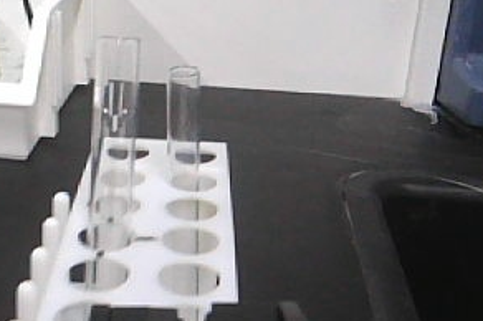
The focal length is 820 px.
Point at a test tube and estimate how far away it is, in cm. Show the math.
Location: (184, 80)
Opposite edges: (183, 67), (183, 176)
Size in the image = 176 - 67 = 109 px
Actual size ≈ 5.1 cm
Depth = focal length · actual size / size in the image = 820 · 5.1 / 109 = 38.4 cm
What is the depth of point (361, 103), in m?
0.786
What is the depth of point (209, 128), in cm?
71.1
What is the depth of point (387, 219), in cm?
61.2
